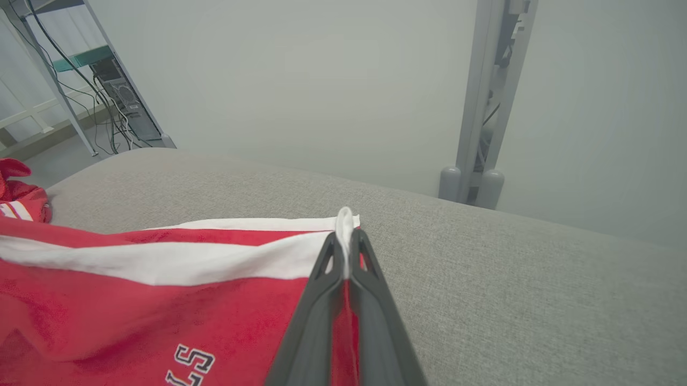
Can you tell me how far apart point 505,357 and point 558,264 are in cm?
9.9

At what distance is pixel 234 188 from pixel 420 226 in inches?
10.03

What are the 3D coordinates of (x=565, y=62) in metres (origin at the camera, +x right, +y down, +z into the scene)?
(0.309, -0.210, 0.353)

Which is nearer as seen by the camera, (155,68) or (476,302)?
(476,302)

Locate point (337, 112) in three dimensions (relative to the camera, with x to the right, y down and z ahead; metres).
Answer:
(-0.011, -0.217, 0.570)

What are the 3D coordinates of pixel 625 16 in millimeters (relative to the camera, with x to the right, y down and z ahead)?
(343, -239, 294)

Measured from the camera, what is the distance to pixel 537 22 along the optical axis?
1.125ft

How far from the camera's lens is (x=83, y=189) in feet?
1.442

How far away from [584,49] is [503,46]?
100mm

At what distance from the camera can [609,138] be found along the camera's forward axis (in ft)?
1.227

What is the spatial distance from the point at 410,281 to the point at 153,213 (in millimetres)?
326

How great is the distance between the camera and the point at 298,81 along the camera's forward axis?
57.1 cm

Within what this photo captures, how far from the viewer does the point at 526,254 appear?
0.212 metres

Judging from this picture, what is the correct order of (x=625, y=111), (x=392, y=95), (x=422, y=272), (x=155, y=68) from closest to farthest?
(x=422, y=272) → (x=625, y=111) → (x=392, y=95) → (x=155, y=68)

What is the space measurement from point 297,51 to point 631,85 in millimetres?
540

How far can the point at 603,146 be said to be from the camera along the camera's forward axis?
38.5 cm

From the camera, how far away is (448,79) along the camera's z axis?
432 millimetres

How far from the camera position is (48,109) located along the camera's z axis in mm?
1792

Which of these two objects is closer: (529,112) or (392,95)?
(529,112)

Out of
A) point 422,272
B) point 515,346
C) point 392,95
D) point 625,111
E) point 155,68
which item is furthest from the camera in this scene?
point 155,68

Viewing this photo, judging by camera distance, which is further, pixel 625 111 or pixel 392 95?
pixel 392 95

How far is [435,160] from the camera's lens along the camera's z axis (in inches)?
20.83

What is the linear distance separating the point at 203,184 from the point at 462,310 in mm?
368
